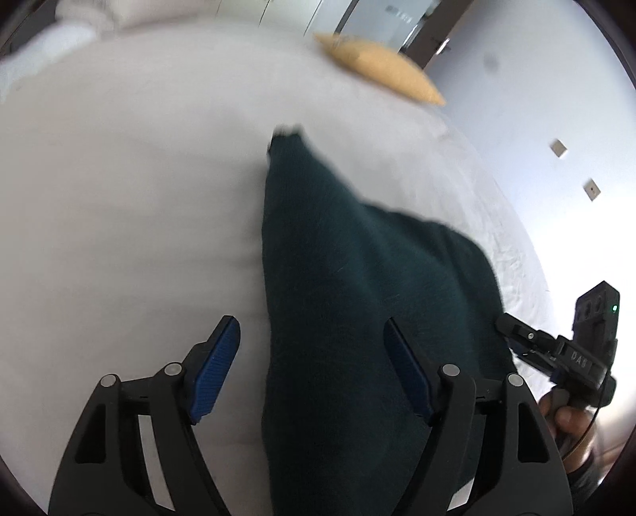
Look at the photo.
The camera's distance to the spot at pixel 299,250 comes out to 15.5 cm.
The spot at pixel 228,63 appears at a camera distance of 35.1 cm.
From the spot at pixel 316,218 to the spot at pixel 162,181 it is 15.4 cm.
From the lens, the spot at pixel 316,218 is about 16.2 cm away.
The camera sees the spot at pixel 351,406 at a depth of 10.7 cm.
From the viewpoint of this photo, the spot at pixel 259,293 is 17.9 cm away.
